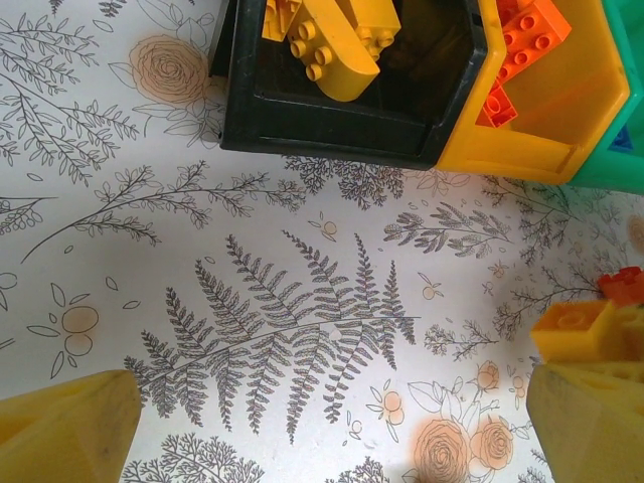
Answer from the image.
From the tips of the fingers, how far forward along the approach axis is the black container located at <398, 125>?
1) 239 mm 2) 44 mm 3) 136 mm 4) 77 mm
3) 136 mm
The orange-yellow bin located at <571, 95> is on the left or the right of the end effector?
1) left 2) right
2) right
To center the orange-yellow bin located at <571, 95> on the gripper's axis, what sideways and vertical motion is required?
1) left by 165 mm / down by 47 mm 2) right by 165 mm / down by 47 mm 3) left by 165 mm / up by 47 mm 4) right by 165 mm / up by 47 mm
4) right by 165 mm / up by 47 mm
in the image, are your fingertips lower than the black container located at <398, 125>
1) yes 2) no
1) yes
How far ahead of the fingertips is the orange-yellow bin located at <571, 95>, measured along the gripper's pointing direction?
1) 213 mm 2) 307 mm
1) 213 mm
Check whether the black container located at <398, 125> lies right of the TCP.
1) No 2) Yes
2) Yes
